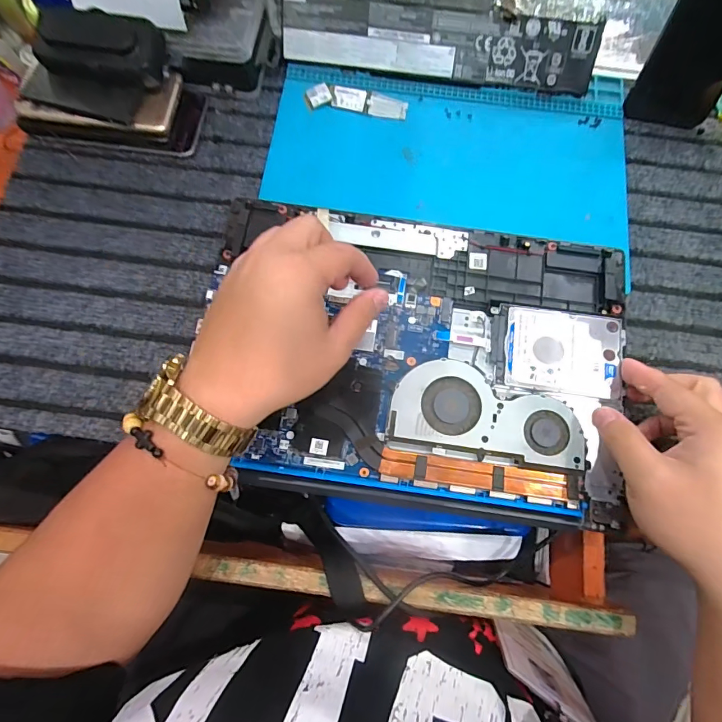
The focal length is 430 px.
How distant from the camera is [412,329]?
0.362 m

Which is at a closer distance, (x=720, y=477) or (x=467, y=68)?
(x=720, y=477)

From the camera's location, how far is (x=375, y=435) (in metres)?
0.331

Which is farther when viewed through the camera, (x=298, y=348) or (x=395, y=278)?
(x=395, y=278)

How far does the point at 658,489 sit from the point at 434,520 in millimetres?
195

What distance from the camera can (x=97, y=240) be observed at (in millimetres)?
419

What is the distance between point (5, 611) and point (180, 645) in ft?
0.821

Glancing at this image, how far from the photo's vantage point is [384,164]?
440 mm

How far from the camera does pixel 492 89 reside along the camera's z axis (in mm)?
461

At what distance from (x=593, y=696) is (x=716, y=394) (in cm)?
34.0

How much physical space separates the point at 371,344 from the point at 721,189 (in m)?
0.390

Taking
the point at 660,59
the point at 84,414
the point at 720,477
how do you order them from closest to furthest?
the point at 720,477
the point at 84,414
the point at 660,59

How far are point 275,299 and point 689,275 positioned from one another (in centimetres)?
38.4

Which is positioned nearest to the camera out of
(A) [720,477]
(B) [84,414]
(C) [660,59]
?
(A) [720,477]

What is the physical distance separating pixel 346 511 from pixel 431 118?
39.9 centimetres

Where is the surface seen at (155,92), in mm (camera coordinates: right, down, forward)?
(-190, -249, 431)

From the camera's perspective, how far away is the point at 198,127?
45.7 centimetres

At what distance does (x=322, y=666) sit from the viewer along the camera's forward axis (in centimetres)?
28.0

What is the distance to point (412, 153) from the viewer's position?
0.444 metres

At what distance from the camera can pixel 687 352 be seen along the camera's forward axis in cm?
37.0

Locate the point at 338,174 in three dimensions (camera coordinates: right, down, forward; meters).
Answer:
(-0.020, -0.180, 0.435)

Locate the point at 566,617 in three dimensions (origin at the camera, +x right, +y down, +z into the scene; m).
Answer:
(0.155, 0.194, 0.307)

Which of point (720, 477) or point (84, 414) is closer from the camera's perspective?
point (720, 477)
